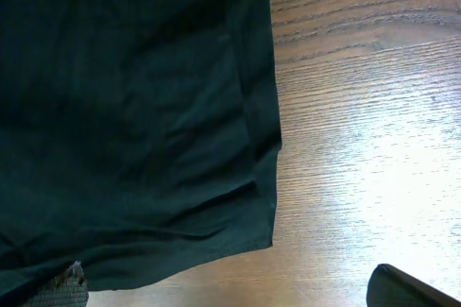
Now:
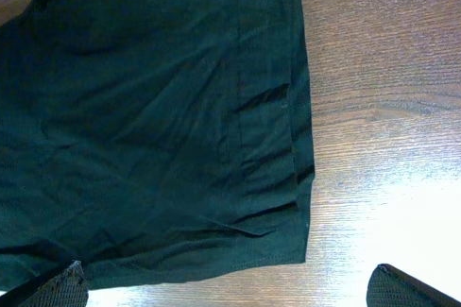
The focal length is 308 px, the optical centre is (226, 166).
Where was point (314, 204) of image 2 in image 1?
[281, 178]
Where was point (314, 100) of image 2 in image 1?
[277, 19]
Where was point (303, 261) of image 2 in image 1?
[269, 245]
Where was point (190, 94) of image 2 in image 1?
[49, 22]
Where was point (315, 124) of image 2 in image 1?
[281, 59]
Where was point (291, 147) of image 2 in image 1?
[242, 106]
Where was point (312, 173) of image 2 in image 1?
[277, 141]
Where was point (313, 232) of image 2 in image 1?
[281, 211]
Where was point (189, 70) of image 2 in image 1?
out of view
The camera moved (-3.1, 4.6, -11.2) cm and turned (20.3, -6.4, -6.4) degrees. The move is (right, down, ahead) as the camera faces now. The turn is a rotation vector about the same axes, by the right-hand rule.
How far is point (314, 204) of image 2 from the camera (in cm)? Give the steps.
Match in image 1: (281, 178)
Lens distortion: small
Corrected for the turn = (281, 178) rotated by (-20.3, 6.4, 6.4) degrees = (316, 305)
Shift in y = 305 - 204 = 101 px
Pixels from centre = 305 - 166 = 139 px
Depth = (focal length × move down - pixels from centre × move ahead) / shift = (308 × 4.6 - 139 × (-11.2)) / 101 = (1416.8 - (-1556.8)) / 101 = 2973.6 / 101 = 29.4 cm
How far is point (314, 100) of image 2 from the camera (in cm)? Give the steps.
Match in image 1: (277, 19)
Lens distortion: small
Corrected for the turn = (277, 19) rotated by (-20.3, 6.4, 6.4) degrees = (316, 144)
Shift in y = 144 - 100 = 44 px
Pixels from centre = 144 - 166 = -22 px
Depth = (focal length × move down - pixels from centre × move ahead) / shift = (308 × 4.6 - (-22) × (-11.2)) / 44 = (1416.8 - 246.4) / 44 = 1170.4 / 44 = 26.6 cm
